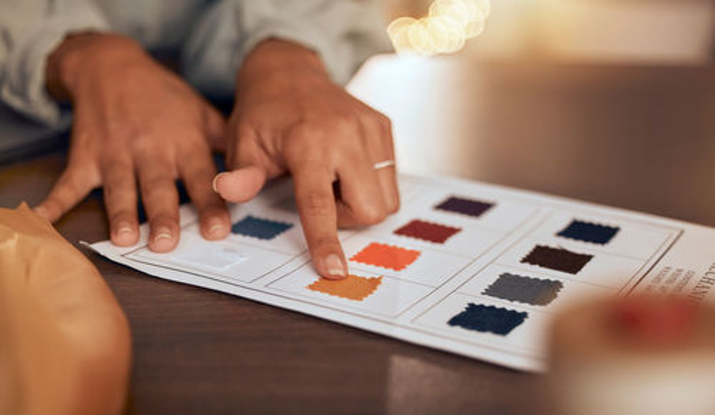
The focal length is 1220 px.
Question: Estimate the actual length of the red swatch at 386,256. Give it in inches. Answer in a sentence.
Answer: The maximum extent of the red swatch at 386,256 is roughly 1.4 inches.

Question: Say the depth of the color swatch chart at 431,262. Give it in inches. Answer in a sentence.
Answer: The color swatch chart at 431,262 has a depth from the camera of 24.7 inches.

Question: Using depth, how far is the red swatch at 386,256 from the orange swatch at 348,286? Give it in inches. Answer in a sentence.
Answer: As the crow flies, the red swatch at 386,256 to the orange swatch at 348,286 is 1.9 inches.

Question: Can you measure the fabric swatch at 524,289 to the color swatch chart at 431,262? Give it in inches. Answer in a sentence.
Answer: In the real scene, the fabric swatch at 524,289 and the color swatch chart at 431,262 are separated by 2.2 inches, point to point.

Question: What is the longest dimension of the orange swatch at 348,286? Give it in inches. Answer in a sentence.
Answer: At its longest, the orange swatch at 348,286 measures roughly 1.4 inches.

